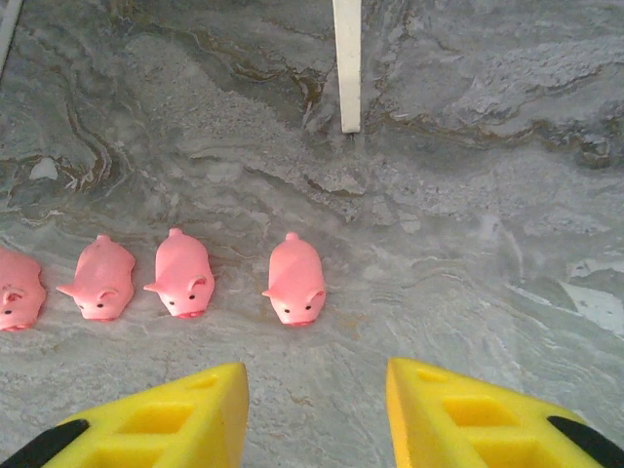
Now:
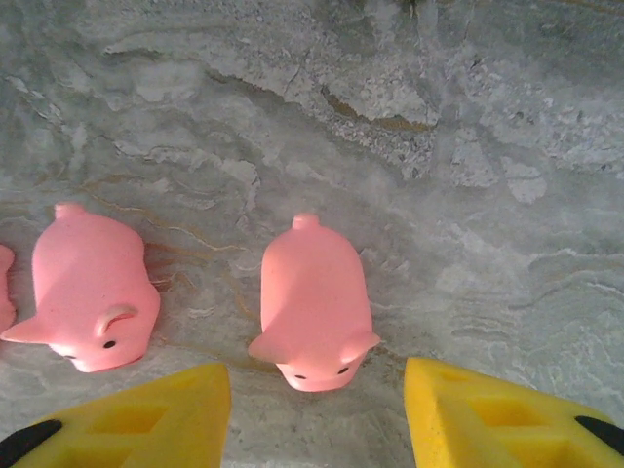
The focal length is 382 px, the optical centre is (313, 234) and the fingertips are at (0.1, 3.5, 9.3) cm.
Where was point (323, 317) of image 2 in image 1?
[298, 280]
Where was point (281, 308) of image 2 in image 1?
[279, 276]
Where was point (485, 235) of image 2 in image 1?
[388, 249]
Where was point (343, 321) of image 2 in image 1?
[308, 282]
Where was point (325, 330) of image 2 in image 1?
[299, 285]
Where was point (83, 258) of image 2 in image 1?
[182, 254]
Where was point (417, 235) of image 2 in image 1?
[353, 250]
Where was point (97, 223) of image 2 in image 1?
[188, 239]
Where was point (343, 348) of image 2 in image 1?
[308, 294]
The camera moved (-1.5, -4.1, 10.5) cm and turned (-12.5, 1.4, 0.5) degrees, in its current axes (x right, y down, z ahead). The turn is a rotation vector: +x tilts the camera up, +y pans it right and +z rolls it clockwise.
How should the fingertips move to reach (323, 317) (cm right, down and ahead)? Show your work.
Match in image 1: (298, 280)
Lens distortion: small
Corrected for the turn = (298, 280) rotated by (12.5, -1.4, -0.5) degrees = (289, 196)
Shift in y = 196 - 317 = -121 px
Pixels from centre = 196 - 234 = -38 px
Depth = (focal length × move down - pixels from centre × move ahead) / shift = (382 × (-4.1) - (-38) × 10.5) / (-121) = (-1566.2 - (-399)) / (-121) = -1167.2 / (-121) = 9.6 cm
Right of the camera = (x - centre x) × depth / focal length = (323 - 313) × 9.6 / 382 = 0.3 cm
Down from the camera = (y - centre y) × depth / focal length = (317 - 234) × 9.6 / 382 = 2.1 cm
Offset = (right, down, depth) - fingertips = (0.3, 2.1, 9.6) - (0.1, 3.5, 9.3) = (0.2, -1.4, 0.3) cm
Is that point where the fingertips would close? maybe
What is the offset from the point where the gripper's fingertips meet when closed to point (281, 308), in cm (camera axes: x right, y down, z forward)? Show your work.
Match in image 1: (279, 276)
Lens distortion: small
Corrected for the turn = (279, 276) rotated by (12.5, -1.4, -0.5) degrees = (270, 193)
Shift in y = 193 - 308 = -115 px
Pixels from centre = 193 - 234 = -41 px
Depth = (focal length × move down - pixels from centre × move ahead) / shift = (382 × (-4.1) - (-41) × 10.5) / (-115) = (-1566.2 - (-430.5)) / (-115) = -1135.7 / (-115) = 9.9 cm
Right of the camera = (x - centre x) × depth / focal length = (281 - 313) × 9.9 / 382 = -0.8 cm
Down from the camera = (y - centre y) × depth / focal length = (308 - 234) × 9.9 / 382 = 1.9 cm
Offset = (right, down, depth) - fingertips = (-0.8, 1.9, 9.9) - (0.1, 3.5, 9.3) = (-0.9, -1.6, 0.6) cm
Is that point where the fingertips would close? maybe
